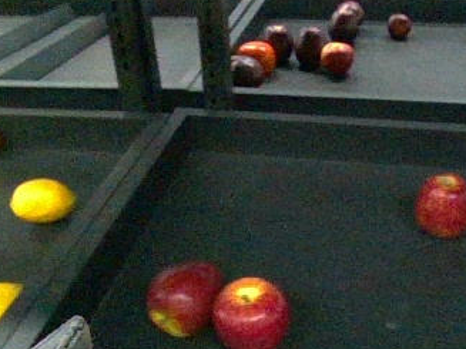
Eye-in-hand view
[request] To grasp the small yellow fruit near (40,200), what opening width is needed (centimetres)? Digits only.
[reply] 9
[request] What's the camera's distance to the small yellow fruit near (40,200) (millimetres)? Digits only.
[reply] 816
